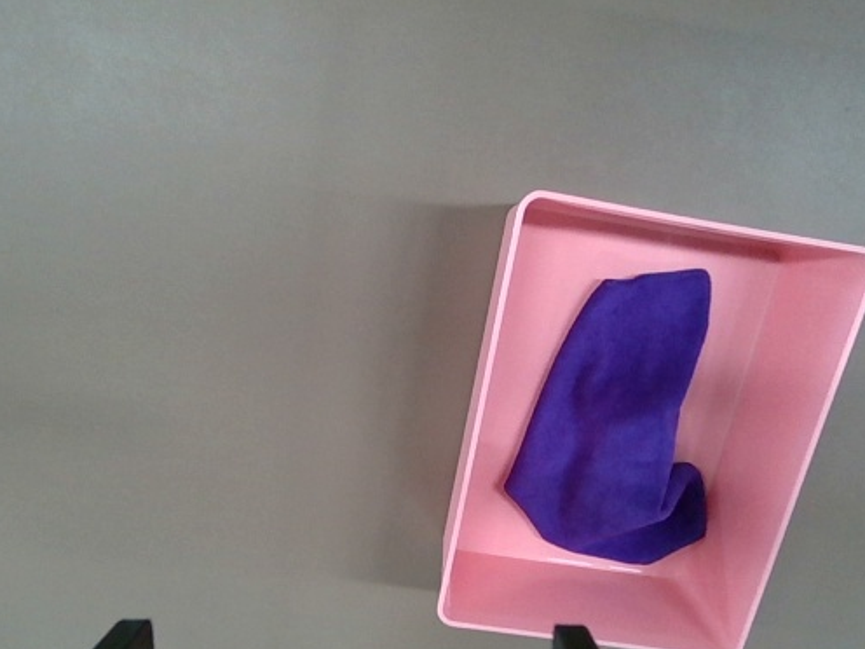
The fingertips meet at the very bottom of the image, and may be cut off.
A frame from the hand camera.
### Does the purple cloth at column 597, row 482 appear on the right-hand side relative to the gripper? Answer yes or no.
Yes

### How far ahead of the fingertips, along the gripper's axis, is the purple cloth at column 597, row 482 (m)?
Approx. 0.381 m

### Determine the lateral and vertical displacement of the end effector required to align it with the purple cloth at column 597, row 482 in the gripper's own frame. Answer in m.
Right by 0.171 m, down by 0.057 m

